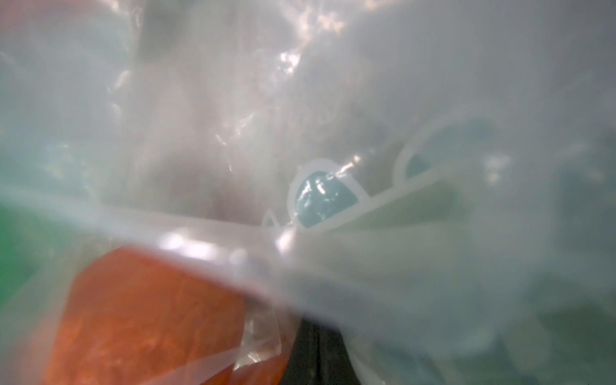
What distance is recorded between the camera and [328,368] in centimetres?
6.2

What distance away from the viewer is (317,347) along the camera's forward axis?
0.071 metres

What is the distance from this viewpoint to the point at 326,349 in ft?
0.223
